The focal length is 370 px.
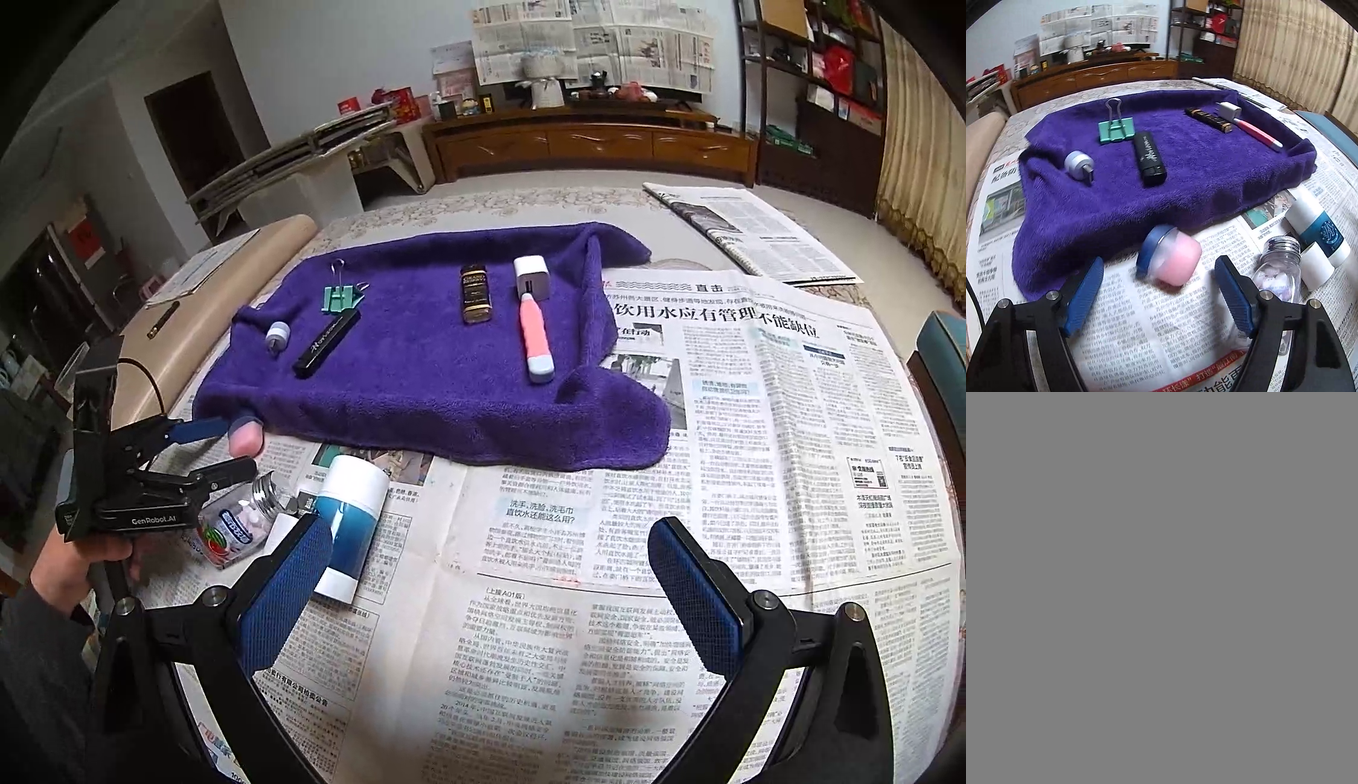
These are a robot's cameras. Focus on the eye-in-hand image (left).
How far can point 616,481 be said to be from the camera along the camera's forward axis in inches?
7.43

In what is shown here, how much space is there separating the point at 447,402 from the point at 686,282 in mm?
238

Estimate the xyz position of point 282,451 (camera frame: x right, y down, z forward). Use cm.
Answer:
(-15.5, 3.0, 24.6)

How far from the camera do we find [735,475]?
174 mm

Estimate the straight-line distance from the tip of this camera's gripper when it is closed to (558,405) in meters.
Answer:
0.071

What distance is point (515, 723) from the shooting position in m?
0.122

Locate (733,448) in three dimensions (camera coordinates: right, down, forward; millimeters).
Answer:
(142, 21, 184)

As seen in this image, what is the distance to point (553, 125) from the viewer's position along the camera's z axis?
1490 millimetres

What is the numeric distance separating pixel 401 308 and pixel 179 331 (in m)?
0.344

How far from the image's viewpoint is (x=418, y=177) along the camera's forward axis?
177.2 centimetres

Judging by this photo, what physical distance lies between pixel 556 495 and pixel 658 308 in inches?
6.97

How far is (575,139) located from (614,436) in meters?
1.997

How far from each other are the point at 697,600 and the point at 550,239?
1.004 ft

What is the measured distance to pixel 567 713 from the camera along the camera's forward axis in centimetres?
12.2

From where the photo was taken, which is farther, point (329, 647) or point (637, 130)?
point (637, 130)

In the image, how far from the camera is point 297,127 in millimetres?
1901

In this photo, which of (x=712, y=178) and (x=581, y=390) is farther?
(x=712, y=178)

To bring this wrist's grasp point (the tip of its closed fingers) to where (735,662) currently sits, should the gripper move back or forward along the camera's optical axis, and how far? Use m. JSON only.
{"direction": "back", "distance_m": 0.078}

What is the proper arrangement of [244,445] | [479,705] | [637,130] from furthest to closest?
[637,130]
[244,445]
[479,705]

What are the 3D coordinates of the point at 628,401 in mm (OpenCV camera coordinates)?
(73, -6, 186)

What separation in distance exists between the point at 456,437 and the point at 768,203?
2.081m

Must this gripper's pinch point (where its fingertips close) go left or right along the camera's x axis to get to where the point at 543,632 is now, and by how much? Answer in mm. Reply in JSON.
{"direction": "right", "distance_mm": 24}

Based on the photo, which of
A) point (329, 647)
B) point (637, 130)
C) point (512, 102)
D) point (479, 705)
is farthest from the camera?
point (512, 102)

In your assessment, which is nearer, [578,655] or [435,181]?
[578,655]

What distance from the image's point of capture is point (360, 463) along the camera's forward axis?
0.615ft

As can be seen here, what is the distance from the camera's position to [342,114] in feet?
5.712

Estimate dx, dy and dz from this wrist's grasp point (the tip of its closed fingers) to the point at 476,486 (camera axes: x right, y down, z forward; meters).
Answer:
(-0.009, 0.005, 0.074)
